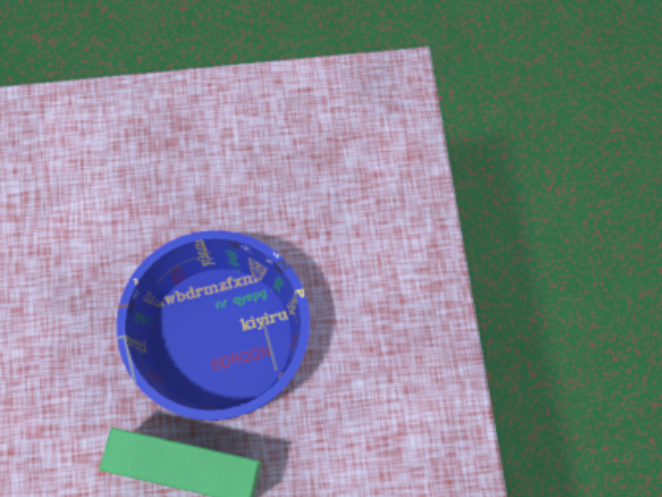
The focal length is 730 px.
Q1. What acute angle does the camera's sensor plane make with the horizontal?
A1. 18°

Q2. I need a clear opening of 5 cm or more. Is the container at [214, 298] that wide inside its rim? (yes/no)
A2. Yes

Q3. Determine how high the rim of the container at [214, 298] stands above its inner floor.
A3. 4 cm

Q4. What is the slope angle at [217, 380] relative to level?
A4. 0°

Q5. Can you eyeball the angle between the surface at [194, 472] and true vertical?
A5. 90°

